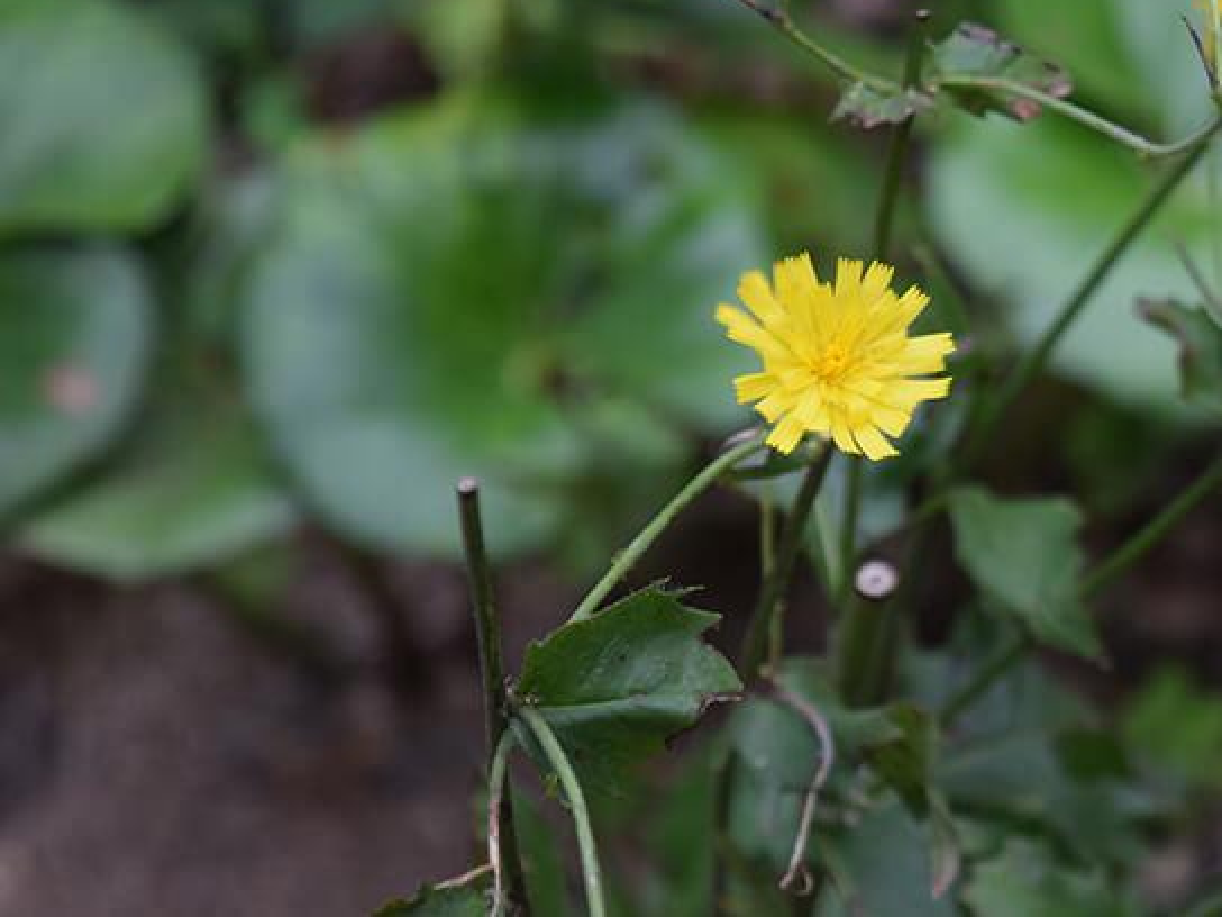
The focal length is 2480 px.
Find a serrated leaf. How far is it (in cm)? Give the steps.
Position in the image: (625, 682)
Endpoints: (549, 724), (717, 621)
Size in the image = sqrt((717 - 549)^2 + (724 - 621)^2) = 197 px
True size: about 2.4 cm
Depth = focal length * true size / size in the image = 2480 * 2.4 / 197 = 30.2 cm
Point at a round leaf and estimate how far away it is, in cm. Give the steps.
Position in the image: (488, 320)
Endpoints: (259, 405), (744, 225)
Size in the image = sqrt((744 - 259)^2 + (405 - 225)^2) = 517 px
True size: about 12.6 cm
Depth = focal length * true size / size in the image = 2480 * 12.6 / 517 = 60.4 cm
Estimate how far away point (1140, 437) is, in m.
0.615
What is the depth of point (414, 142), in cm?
62.9
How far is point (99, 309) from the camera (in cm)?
64.1
